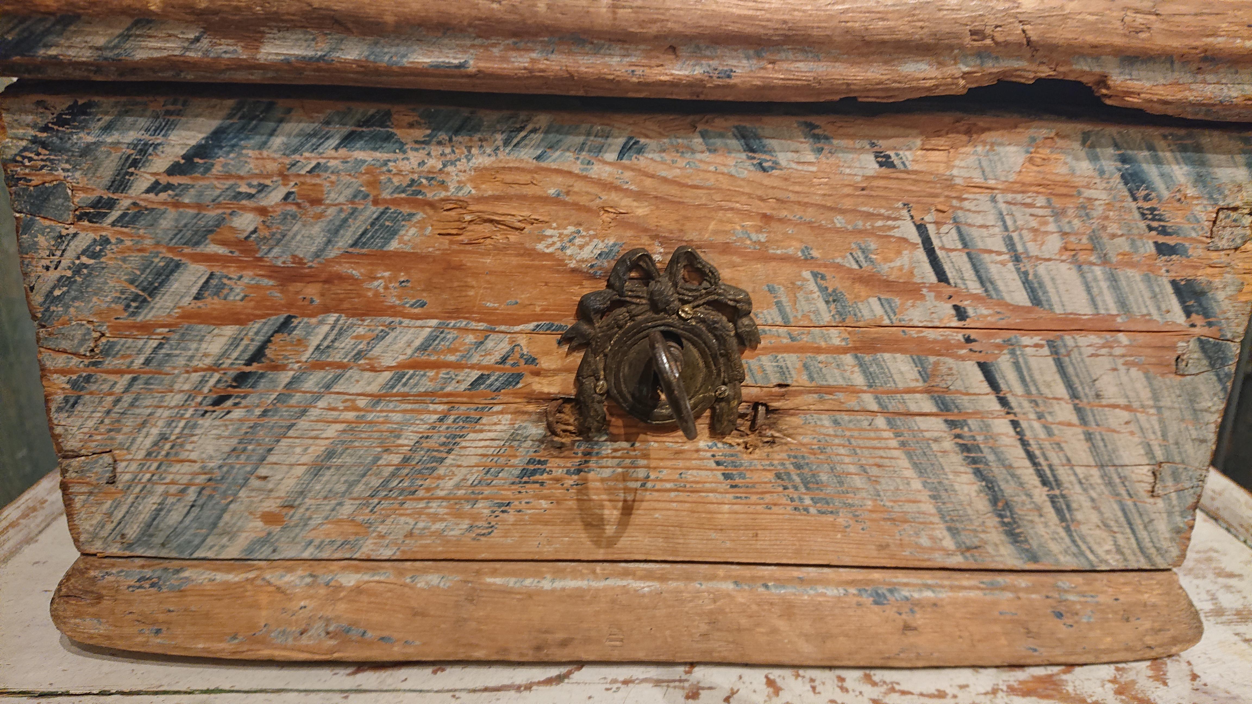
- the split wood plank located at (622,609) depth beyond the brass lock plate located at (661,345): 0.037 m
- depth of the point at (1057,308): 0.244 m
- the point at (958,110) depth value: 0.234 m
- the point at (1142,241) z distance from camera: 0.239 m
